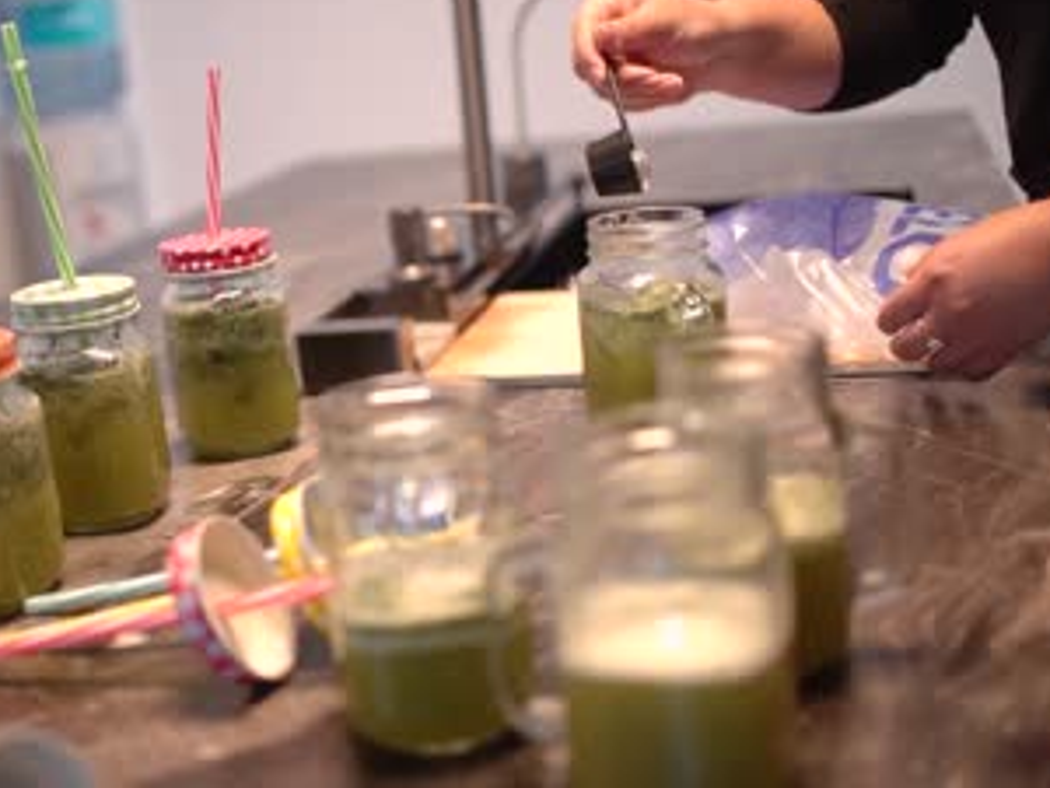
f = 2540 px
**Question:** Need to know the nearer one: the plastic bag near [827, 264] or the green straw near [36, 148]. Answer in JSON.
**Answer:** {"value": "green straw"}

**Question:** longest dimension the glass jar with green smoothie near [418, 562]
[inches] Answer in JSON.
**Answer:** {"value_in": 5.8}

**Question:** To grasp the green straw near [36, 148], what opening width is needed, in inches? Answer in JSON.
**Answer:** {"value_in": 0.3}

